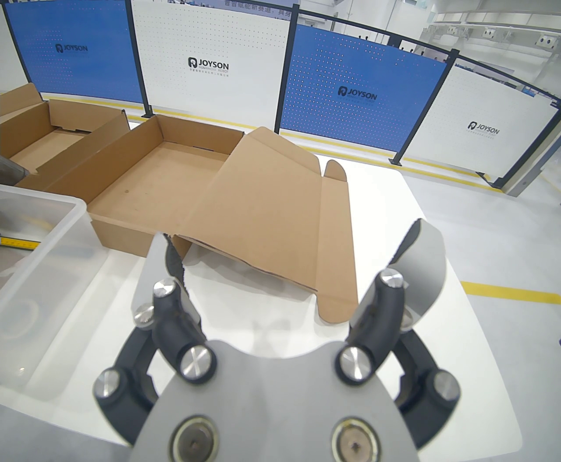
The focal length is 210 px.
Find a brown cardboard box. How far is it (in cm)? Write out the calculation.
Position in the image: (254, 197)
Opposite edges: (92, 155), (352, 244)
Apparent size = √((352 − 92)² + (244 − 155)²) = 275 px
Actual size ≈ 48.1 cm
Distance = focal length × actual size / apparent size = 210 × 48.1 / 275 = 36.7 cm
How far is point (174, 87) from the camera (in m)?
2.18
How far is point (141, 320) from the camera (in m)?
0.08
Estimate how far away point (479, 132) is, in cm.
214.4
